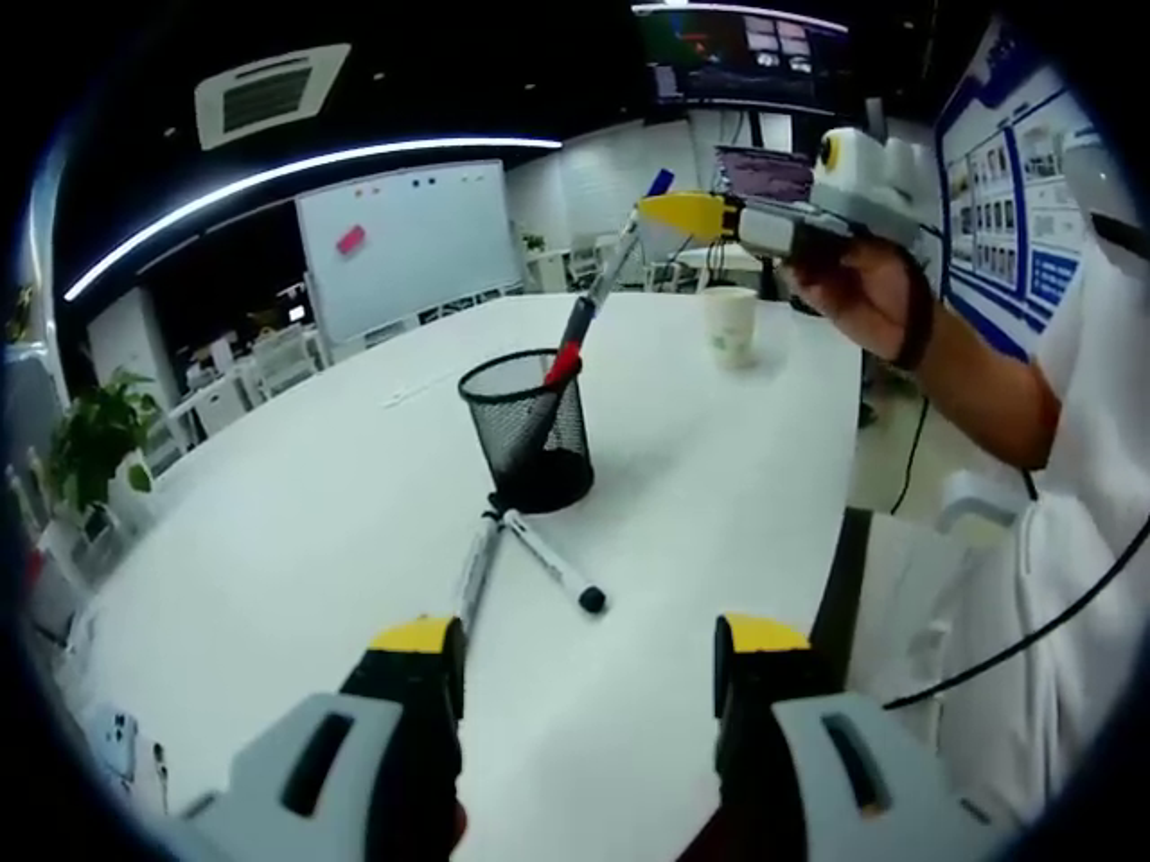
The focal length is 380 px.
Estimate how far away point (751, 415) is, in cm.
34.9
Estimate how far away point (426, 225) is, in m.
1.183
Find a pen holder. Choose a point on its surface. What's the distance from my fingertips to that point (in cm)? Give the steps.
Where the fingertips would meet: pixel (581, 582), depth ~ 12.4 cm
Pen holder: pixel (529, 421), depth ~ 23.4 cm
Ahead = object depth - fingertip depth = 23.4 - 12.4 = 11.0 cm
Right of the fingertips ~ -3.5 cm
Down from the fingertips ~ -6.0 cm
Distance = sqrt(ahead**2 + right**2 + down**2) = sqrt(11.0**2 + (-3.5)**2 + (-6.0)**2) = 13.0 cm
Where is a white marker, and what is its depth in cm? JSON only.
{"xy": [588, 597], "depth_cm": 18.9}
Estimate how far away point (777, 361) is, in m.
0.457
